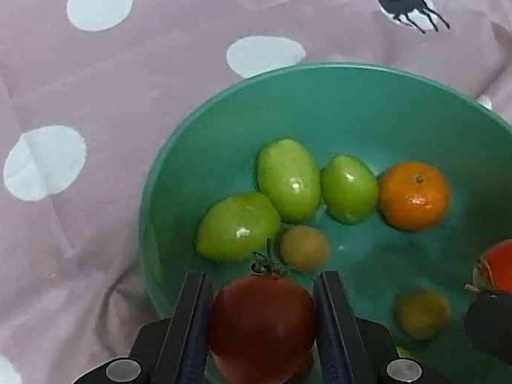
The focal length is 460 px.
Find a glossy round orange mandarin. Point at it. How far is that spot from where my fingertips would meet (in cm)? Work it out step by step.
Where the fingertips would meet: pixel (263, 285), depth ~ 13.1 cm
Glossy round orange mandarin: pixel (414, 196), depth ~ 25.3 cm
Forward = object depth - fingertip depth = 25.3 - 13.1 = 12.2 cm
Right of the fingertips ~ 8.7 cm
Down from the fingertips ~ -1.7 cm
Distance = sqrt(forward**2 + right**2 + down**2) = sqrt(12.2**2 + 8.7**2 + (-1.7)**2) = 15.1 cm
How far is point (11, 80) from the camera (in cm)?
35.4
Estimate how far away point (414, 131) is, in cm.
27.2
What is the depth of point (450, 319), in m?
0.229
